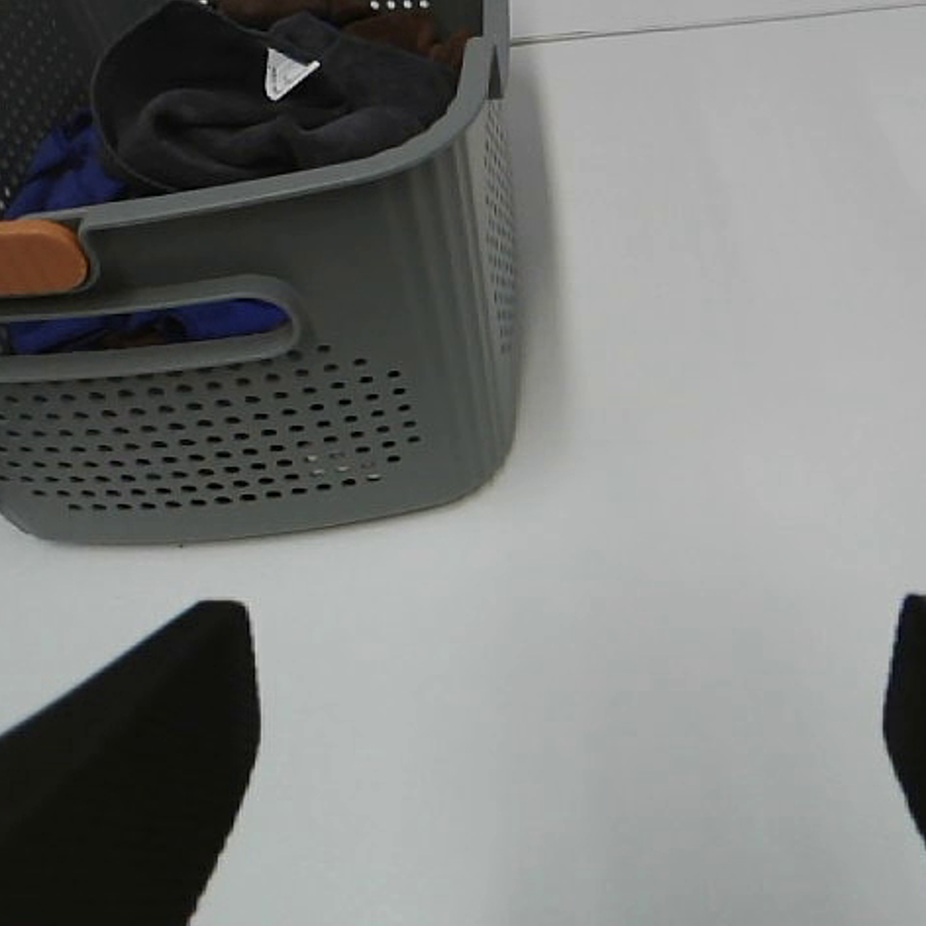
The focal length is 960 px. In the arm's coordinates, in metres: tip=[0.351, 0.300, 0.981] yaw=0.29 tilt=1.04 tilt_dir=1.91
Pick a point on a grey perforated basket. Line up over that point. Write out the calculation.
Grey perforated basket: pixel (338, 405)
Going straight down, the gripper lands: below the picture
Offset right in the picture ≈ -0.098 m
Offset up in the picture ≈ 0.182 m
Picture right, in the arm's axes = (cos(yaw), sin(yaw)) = (cos(0.29), sin(0.29)) = (0.958, 0.286)
Picture up, in the arm's axes = (-sin(yaw), cos(yaw)) = (-0.286, 0.958)
Move = offset right × picture right + offset up × picture up = -0.098 × (0.958, 0.286) + 0.182 × (-0.286, 0.958) = (-0.146, 0.146) m
Target = tip + move = (0.351, 0.300) + (-0.146, 0.146) = (0.205, 0.446) m
Distance to move = √((-0.146)² + 0.146²) = 0.206 m
Lined up already (within 0.02 m)? 0.206 ≥ 0.02, so no
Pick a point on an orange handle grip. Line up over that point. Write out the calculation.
Orange handle grip: pixel (14, 256)
Going straight down, the gripper lands: below the picture
Offset right in the picture ≈ -0.164 m
Offset up in the picture ≈ 0.158 m
Picture right, in the arm's axes = (cos(yaw), sin(yaw)) = (cos(0.29), sin(0.29)) = (0.958, 0.286)
Picture up, in the arm's axes = (-sin(yaw), cos(yaw)) = (-0.286, 0.958)
Move = offset right × picture right + offset up × picture up = -0.164 × (0.958, 0.286) + 0.158 × (-0.286, 0.958) = (-0.202, 0.104) m
Target = tip + move = (0.351, 0.300) + (-0.202, 0.104) = (0.149, 0.404) m
Distance to move = √((-0.202)² + 0.104²) = 0.227 m
Lined up already (within 0.02 m)? 0.227 ≥ 0.02, so no
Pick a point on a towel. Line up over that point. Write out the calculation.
Towel: pixel (244, 110)
Going straight down, the gripper lands: below the picture
Offset right in the picture ≈ -0.162 m
Offset up in the picture ≈ 0.344 m
Picture right, in the arm's axes = (cos(yaw), sin(yaw)) = (cos(0.29), sin(0.29)) = (0.958, 0.286)
Picture up, in the arm's axes = (-sin(yaw), cos(yaw)) = (-0.286, 0.958)
Move = offset right × picture right + offset up × picture up = -0.162 × (0.958, 0.286) + 0.344 × (-0.286, 0.958) = (-0.254, 0.283) m
Target = tip + move = (0.351, 0.300) + (-0.254, 0.283) = (0.097, 0.583) m
Distance to move = √((-0.254)² + 0.283²) = 0.380 m
Lined up already (within 0.02 m)? 0.380 ≥ 0.02, so no
